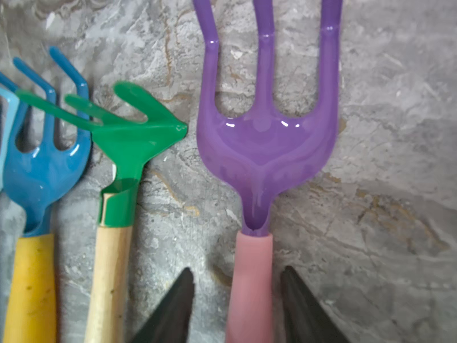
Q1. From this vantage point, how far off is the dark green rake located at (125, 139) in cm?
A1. 12.1cm

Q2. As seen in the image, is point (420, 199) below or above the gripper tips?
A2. Above

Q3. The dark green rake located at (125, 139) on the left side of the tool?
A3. Yes

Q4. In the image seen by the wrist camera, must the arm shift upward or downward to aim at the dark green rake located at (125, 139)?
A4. Up

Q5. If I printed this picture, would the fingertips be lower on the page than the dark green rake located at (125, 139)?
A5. Yes

